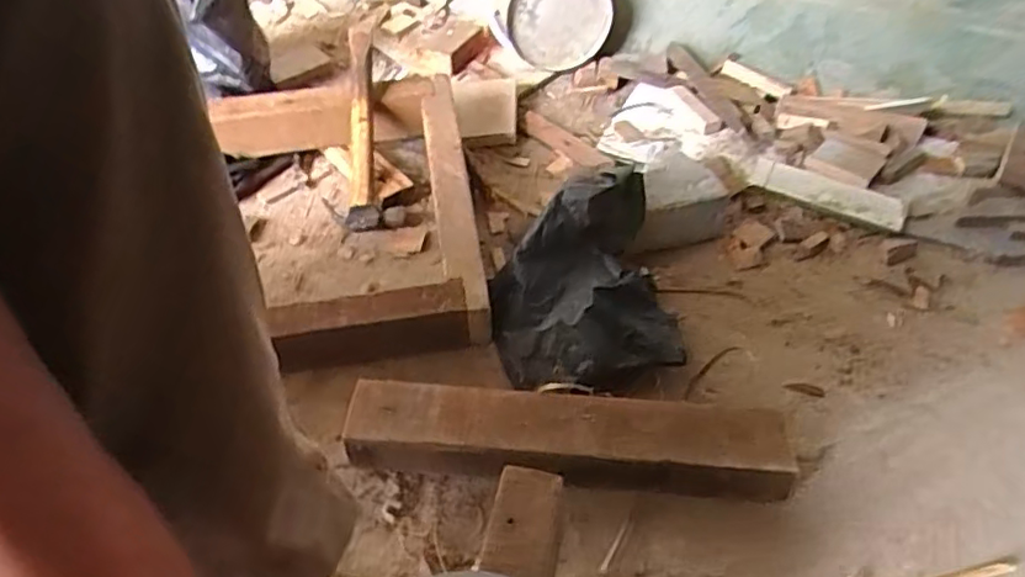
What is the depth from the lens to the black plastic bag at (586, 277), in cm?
70.6
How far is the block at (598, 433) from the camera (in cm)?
62.2
